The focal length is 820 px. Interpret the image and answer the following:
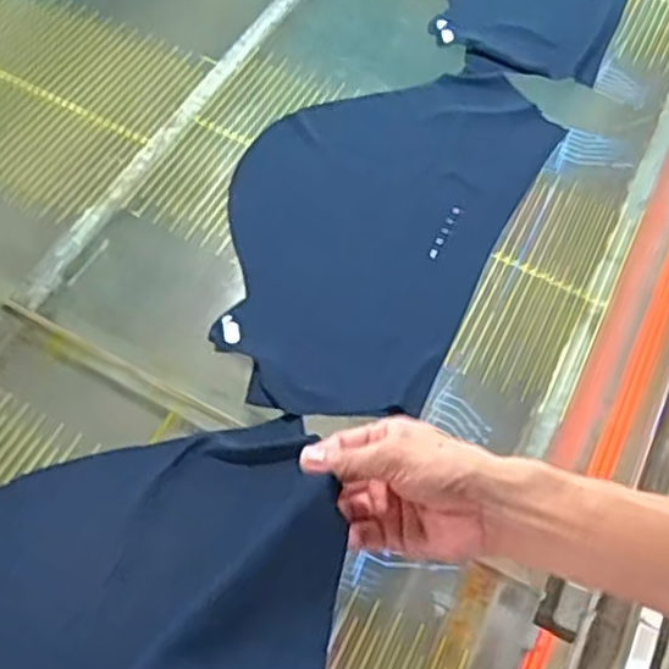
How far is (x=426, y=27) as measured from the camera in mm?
993

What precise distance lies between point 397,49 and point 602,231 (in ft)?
1.113

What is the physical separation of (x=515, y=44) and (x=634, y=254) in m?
0.318

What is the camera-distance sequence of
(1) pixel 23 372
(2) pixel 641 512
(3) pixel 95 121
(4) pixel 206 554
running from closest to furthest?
(2) pixel 641 512, (4) pixel 206 554, (1) pixel 23 372, (3) pixel 95 121

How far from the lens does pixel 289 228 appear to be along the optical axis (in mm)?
860

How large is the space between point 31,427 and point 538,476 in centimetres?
47.0

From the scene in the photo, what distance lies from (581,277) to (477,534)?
420mm

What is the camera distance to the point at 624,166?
90.3cm

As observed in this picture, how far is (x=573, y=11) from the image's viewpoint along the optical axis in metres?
1.043

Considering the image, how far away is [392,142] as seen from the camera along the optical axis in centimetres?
89.8

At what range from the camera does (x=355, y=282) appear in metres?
0.830

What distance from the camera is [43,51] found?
93.7cm

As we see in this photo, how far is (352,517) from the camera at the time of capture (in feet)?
1.775

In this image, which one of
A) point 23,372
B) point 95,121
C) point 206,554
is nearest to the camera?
point 206,554

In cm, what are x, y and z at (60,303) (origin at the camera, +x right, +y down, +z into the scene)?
(-26.9, -3.3, 82.5)

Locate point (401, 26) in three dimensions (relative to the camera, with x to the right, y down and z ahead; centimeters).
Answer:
(8.4, -38.7, 98.7)

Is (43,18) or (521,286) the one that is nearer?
(521,286)

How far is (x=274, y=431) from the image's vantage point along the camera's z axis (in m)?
0.760

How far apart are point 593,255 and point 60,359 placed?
55.3 centimetres

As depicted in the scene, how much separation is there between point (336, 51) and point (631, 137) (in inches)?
14.43

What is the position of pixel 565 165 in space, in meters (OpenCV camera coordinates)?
(0.262, -0.191, 0.899)

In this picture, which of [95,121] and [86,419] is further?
[95,121]

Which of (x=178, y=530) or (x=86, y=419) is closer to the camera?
(x=178, y=530)
